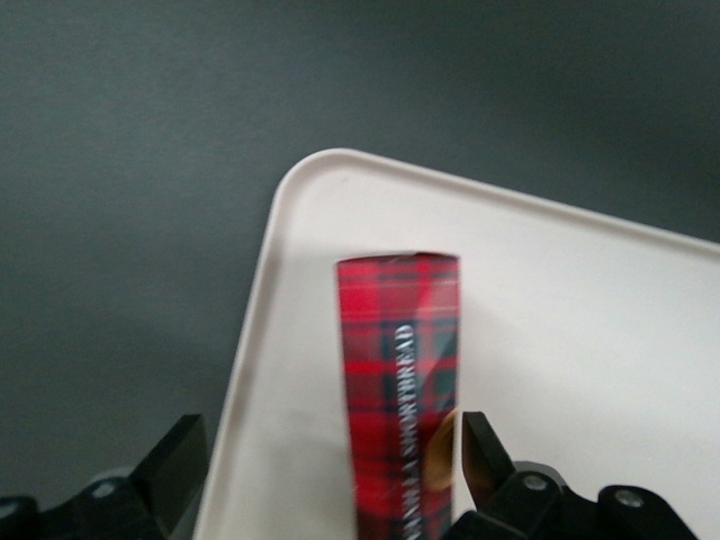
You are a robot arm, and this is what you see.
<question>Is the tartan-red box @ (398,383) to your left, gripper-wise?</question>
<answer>No</answer>
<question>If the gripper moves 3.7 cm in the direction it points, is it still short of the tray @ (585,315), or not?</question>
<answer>Yes</answer>
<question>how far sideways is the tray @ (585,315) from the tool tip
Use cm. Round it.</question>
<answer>14 cm right</answer>
